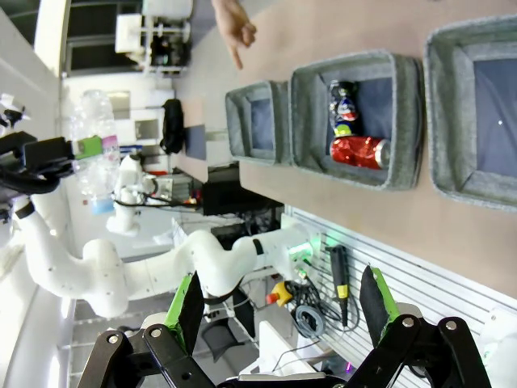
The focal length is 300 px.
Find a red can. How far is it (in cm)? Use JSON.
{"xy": [361, 151], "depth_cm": 49.5}
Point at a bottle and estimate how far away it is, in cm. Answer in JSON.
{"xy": [92, 119], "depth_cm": 33.9}
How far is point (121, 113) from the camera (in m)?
5.611
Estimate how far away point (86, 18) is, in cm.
444.3
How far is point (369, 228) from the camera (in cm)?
56.8
